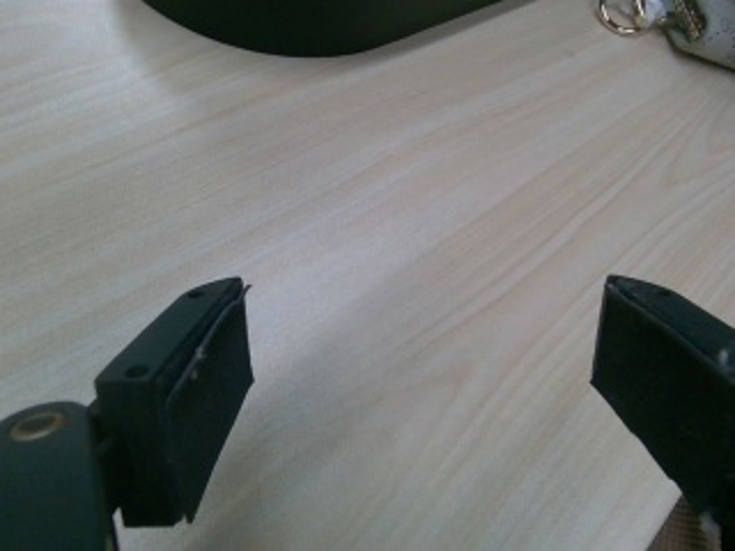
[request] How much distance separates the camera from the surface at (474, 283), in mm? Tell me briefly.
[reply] The estimated depth of the surface at (474, 283) from the camera is 169 mm.
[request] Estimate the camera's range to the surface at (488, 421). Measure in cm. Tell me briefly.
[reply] The distance between the lens and the surface at (488, 421) is 14.8 cm.
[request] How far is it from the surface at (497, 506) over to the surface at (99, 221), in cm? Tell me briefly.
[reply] distance from the surface at (497, 506) to the surface at (99, 221) is roughly 14.1 cm
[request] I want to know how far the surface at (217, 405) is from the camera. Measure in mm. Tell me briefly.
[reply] The z-distance from the camera to the surface at (217, 405) is 84 mm.
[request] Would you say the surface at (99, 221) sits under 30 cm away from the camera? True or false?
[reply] True.
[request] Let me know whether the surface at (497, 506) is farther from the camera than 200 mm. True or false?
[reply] False.
